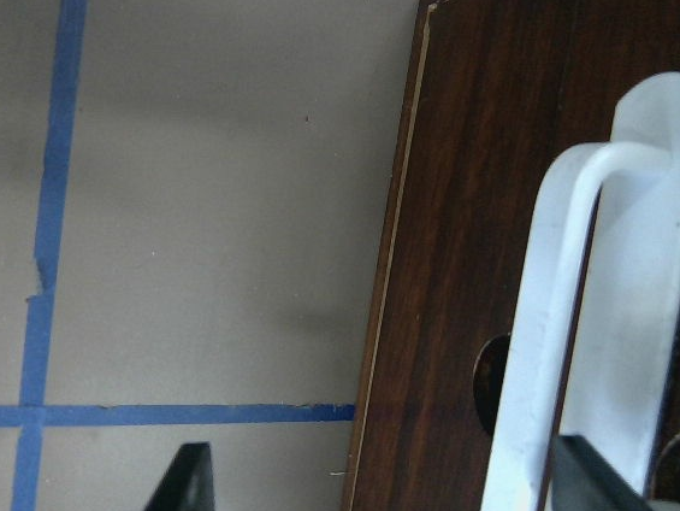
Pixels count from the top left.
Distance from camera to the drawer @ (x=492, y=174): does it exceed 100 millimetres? Yes
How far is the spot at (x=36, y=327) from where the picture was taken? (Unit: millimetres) About 245 millimetres
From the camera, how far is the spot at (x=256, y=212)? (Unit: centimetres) About 27.4 centimetres
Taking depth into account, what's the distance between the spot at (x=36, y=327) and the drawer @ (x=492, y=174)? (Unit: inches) About 8.1 inches
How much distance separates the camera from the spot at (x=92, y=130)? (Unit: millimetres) About 241 millimetres
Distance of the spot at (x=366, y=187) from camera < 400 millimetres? Yes
